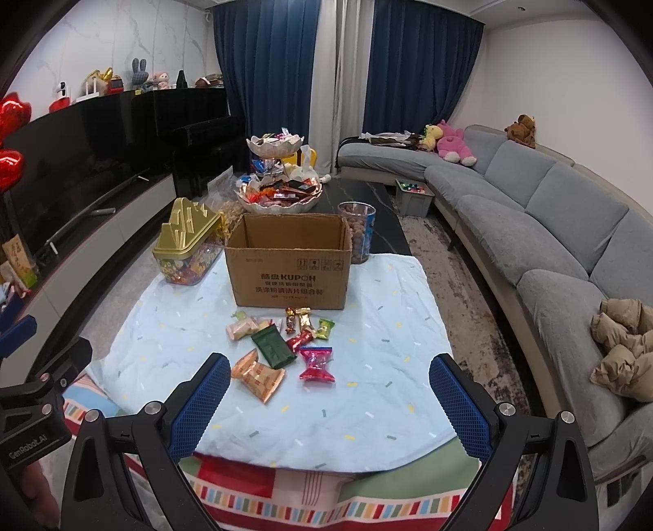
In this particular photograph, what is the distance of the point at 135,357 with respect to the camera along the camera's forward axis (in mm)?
382

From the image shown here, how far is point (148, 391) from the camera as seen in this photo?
1.098 ft

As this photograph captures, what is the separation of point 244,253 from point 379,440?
1.254 ft

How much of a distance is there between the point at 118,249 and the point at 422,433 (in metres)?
1.651

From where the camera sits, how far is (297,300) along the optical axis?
0.507 meters

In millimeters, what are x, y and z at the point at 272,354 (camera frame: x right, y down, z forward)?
(-102, 129, 421)

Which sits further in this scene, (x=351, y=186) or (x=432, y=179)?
(x=432, y=179)

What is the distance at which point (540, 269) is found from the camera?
727 millimetres

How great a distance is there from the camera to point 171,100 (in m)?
1.333

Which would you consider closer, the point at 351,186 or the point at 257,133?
the point at 351,186

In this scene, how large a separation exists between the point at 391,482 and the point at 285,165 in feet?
3.906

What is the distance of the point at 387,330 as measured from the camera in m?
0.487

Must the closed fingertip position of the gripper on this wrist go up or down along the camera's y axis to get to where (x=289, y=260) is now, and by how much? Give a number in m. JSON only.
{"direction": "up", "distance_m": 0.073}

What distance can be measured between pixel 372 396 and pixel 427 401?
9.8 centimetres

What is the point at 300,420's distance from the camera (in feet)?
1.123

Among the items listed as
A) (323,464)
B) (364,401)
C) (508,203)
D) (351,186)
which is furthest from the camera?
(508,203)

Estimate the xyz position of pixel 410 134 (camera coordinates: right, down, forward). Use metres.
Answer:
(0.783, -1.436, 2.075)

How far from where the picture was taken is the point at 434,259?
56.11 inches

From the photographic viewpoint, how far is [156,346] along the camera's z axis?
0.411m

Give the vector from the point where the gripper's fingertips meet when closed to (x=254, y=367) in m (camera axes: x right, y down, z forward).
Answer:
(-0.121, 0.099, 0.239)

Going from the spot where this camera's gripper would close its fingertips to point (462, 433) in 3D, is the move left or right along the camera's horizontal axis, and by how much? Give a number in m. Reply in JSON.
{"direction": "right", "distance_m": 0.048}

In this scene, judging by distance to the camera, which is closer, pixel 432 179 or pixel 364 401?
pixel 364 401

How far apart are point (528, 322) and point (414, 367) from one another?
26.17 inches

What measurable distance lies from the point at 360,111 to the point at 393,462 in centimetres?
292.8

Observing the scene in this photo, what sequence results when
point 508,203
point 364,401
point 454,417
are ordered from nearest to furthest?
point 454,417
point 364,401
point 508,203

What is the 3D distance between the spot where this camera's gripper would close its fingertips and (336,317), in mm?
386

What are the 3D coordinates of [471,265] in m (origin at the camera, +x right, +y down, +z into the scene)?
(0.873, -0.095, 1.383)
